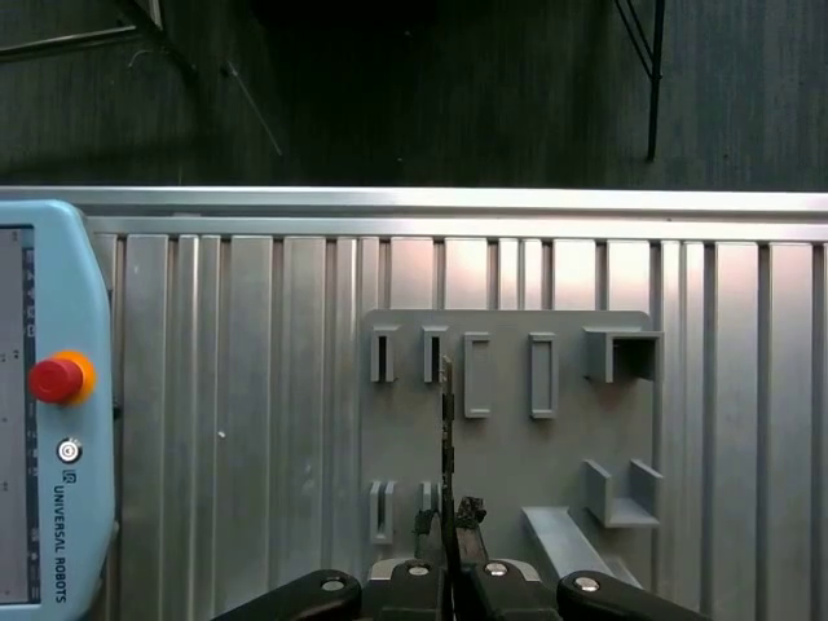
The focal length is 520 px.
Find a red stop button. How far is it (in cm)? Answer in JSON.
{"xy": [56, 378], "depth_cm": 32.6}
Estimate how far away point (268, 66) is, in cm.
120.5
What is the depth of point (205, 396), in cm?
37.7
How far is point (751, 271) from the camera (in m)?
0.372
